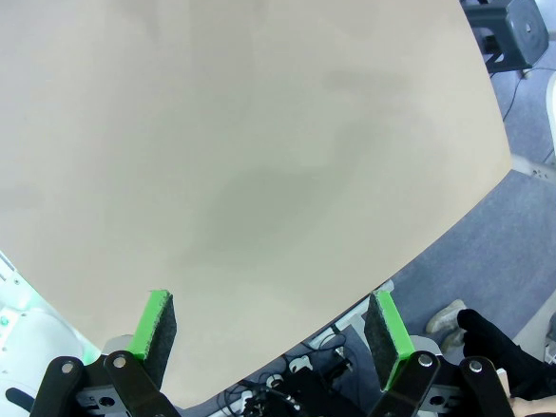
Q: Q: distance between the point at 233,17 and the point at 447,303 in centimetres? Digits only.
A: 194.2
Q: From the point at 304,409, how far is the point at 404,86 in centimetres? Digits only.
A: 138.6
Q: Is the point at 181,395 farther from the camera than the point at 233,17? Reply YES or NO.
A: YES
